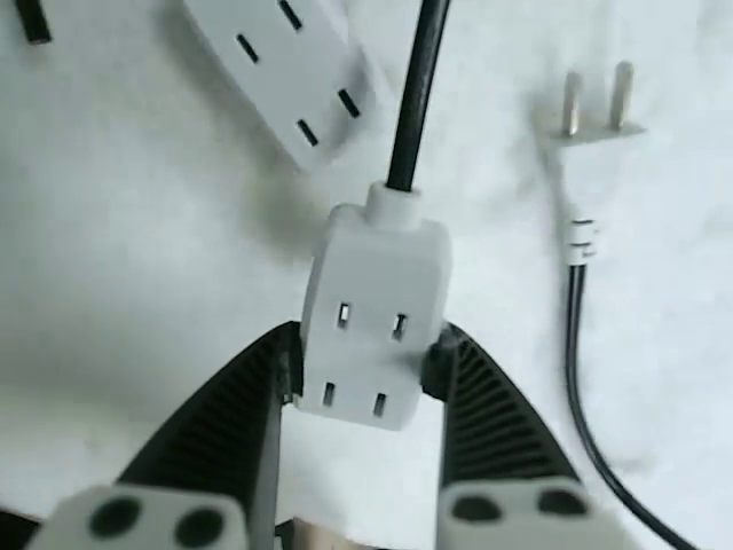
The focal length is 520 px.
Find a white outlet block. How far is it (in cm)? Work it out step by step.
Location: (373, 276)
Endpoints: (307, 289), (443, 320)
Apparent size = sqrt((443 - 307)**2 + (320 - 289)**2) = 139 px
True size ~ 3.3 cm
Depth = focal length * true size / apparent size = 520 * 3.3 / 139 = 12.3 cm
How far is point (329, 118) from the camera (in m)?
0.130
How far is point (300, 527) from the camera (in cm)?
20.9
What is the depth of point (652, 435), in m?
0.190
